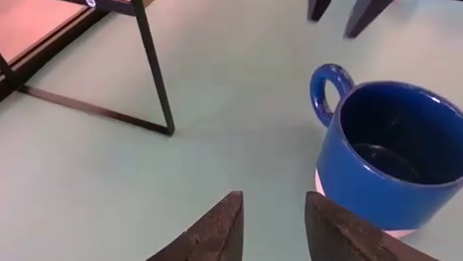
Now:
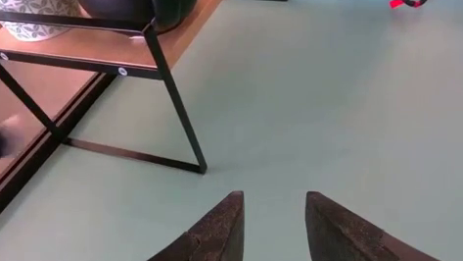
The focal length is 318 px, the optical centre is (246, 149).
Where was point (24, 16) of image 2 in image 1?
out of view
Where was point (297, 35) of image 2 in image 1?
[283, 14]
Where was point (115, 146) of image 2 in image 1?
[76, 99]
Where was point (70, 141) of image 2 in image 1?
[27, 89]
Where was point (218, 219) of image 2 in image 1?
on the gripper
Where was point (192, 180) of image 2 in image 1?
[157, 142]
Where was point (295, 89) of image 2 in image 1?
[276, 65]
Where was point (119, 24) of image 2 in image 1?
out of view
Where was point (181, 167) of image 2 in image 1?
[147, 127]
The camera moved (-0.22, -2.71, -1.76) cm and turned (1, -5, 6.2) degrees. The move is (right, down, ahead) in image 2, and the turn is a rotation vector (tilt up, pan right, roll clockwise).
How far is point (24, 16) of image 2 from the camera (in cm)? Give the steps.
Same point in image 1: out of view, so can't triangulate
Estimated depth ≈ 23.9 cm
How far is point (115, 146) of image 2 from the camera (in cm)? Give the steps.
Same point in image 1: (76, 99)
Lens distortion: small
Corrected for the turn = (76, 99) rotated by (-1, 5, -6.2) degrees = (107, 123)
Shift in y = 123 - 146 = -23 px
Pixels from centre = 123 - 149 = -26 px
Depth = (focal length · move down - pixels from centre · move ahead) / shift = (318 · (-2.71) - (-26) · (-1.76)) / (-23) = (-861.78 - 45.76) / (-23) = -907.54 / (-23) = 39.5 cm
